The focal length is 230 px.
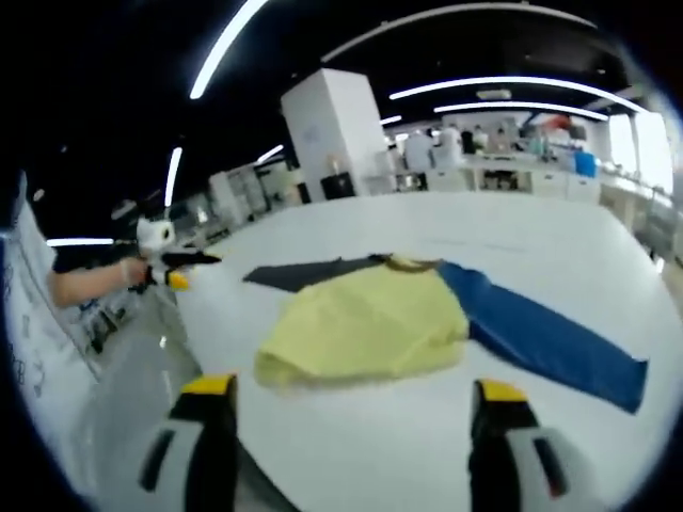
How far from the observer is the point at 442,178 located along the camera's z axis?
7.047ft

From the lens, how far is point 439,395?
210 mm

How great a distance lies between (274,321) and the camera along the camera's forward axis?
0.420 metres

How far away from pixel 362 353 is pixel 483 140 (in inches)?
240.69

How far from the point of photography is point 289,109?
2.657 meters

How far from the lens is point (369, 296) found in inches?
15.84

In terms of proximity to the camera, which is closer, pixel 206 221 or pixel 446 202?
pixel 446 202

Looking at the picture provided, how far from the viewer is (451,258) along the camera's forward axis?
45.3 centimetres

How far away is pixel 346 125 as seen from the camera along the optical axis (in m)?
2.495

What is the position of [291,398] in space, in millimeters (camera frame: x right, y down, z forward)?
(-76, 159, 255)

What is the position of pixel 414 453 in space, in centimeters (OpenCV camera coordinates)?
(6.1, 17.0, 15.9)

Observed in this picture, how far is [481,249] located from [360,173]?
270.8 centimetres

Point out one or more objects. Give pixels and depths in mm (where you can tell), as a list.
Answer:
- black sleeve (304, 275): 560 mm
- blue sleeve (544, 344)

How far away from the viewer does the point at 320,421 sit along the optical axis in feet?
0.712

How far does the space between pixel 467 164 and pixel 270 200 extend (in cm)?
526.3

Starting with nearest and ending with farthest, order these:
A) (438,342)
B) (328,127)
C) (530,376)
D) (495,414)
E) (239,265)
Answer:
(495,414)
(530,376)
(438,342)
(239,265)
(328,127)

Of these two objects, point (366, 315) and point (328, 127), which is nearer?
point (366, 315)

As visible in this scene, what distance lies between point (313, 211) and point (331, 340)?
1.188 meters
